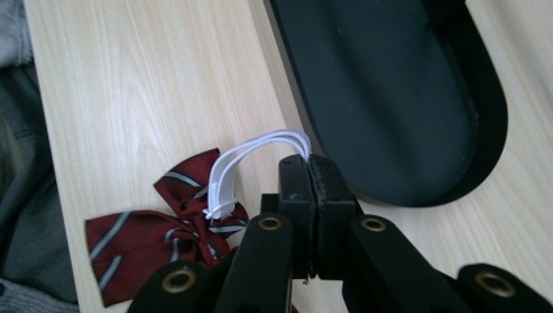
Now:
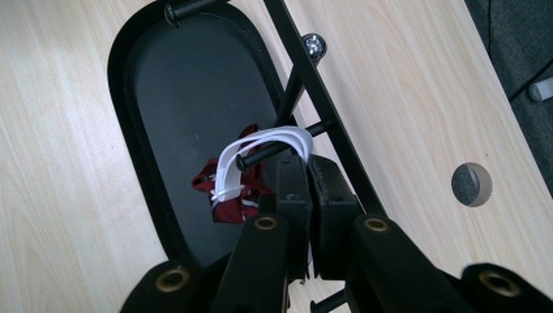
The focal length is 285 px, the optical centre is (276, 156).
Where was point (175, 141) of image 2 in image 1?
[315, 34]
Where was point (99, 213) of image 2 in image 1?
[224, 103]
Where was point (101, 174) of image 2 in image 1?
[228, 61]
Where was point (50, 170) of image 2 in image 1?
[172, 52]
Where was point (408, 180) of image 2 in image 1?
out of view
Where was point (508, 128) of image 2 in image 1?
out of view
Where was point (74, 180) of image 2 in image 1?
[199, 65]
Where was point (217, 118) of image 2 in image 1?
[361, 14]
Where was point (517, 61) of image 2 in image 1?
out of view
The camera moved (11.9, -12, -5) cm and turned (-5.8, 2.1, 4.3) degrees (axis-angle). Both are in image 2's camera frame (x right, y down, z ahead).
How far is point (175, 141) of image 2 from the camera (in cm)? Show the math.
Match in image 1: (315, 34)
Lens distortion: small
With the camera's turn undone = (315, 34) rotated by (5.8, -2.1, -4.3) degrees = (295, -4)
Shift in y = -4 - 141 = -145 px
Pixels from centre = -4 - 156 = -160 px
Depth = (focal length × move down - pixels from centre × move ahead) / shift = (285 × (-12) - (-160) × (-5)) / (-145) = (-3420 - 800) / (-145) = -4220 / (-145) = 29.1 cm
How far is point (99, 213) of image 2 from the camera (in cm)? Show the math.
Match in image 1: (224, 103)
Lens distortion: small
With the camera's turn undone = (224, 103) rotated by (5.8, -2.1, -4.3) degrees = (207, 77)
Shift in y = 77 - 213 = -136 px
Pixels from centre = 77 - 156 = -79 px
Depth = (focal length × move down - pixels from centre × move ahead) / shift = (285 × (-12) - (-79) × (-5)) / (-136) = (-3420 - 395) / (-136) = -3815 / (-136) = 28.1 cm
